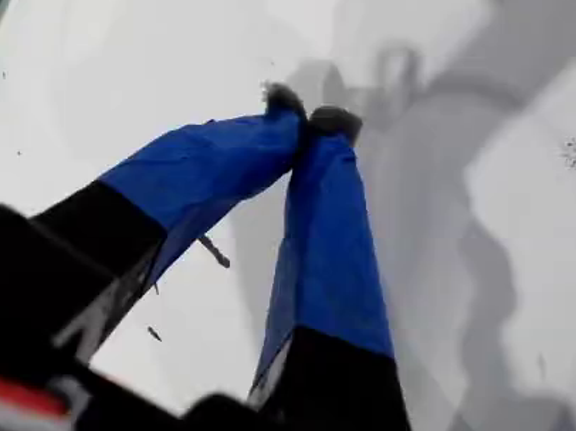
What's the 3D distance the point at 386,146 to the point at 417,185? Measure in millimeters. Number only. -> 12
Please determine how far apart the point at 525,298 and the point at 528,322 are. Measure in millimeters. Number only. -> 6
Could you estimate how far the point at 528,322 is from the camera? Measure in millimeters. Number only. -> 156
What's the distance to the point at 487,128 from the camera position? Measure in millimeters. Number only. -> 154
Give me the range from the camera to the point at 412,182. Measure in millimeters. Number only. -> 166
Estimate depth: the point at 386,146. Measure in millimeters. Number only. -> 169
